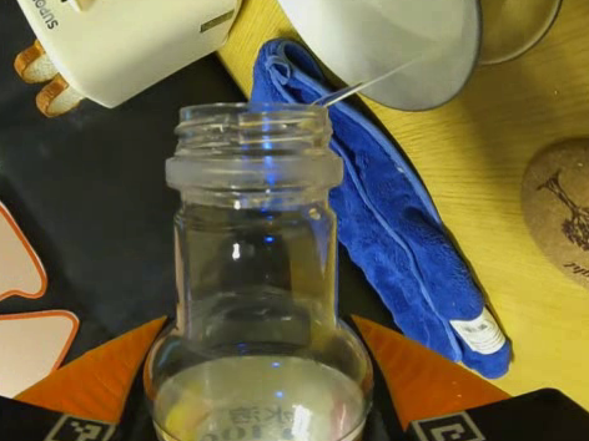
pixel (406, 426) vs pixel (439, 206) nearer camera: pixel (406, 426)
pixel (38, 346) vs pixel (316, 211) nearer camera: pixel (316, 211)
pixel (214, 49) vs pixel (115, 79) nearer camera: pixel (115, 79)
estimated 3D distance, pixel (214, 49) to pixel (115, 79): 6 inches
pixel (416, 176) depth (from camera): 10 inches
